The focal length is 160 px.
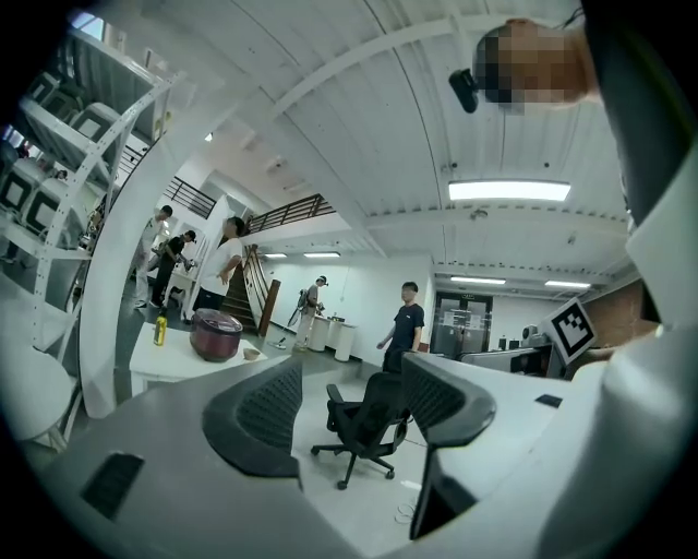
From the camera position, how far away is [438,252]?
10.889ft

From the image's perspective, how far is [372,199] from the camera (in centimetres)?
231.8

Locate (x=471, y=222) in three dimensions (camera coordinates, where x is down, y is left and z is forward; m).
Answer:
(-0.735, -1.584, 1.849)

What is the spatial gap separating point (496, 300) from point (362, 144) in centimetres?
569.9

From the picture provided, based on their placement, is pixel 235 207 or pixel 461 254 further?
pixel 235 207

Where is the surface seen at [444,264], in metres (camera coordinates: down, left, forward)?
(-0.312, -2.283, 3.775)

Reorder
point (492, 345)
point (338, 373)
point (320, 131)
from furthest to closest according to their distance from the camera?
point (492, 345)
point (338, 373)
point (320, 131)

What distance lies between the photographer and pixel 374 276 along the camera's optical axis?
378.1cm

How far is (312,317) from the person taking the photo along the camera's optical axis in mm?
3210

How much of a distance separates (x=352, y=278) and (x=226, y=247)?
111.80 inches

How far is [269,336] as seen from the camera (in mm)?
3363

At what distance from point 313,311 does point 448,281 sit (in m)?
3.792

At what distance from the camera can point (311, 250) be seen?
4.927m

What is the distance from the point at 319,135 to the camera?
57.20 inches

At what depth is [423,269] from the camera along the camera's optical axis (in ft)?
10.816

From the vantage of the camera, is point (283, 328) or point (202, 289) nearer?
point (202, 289)

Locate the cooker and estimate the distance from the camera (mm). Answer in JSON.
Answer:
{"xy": [216, 334], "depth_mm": 627}

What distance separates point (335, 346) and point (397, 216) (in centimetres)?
297.0
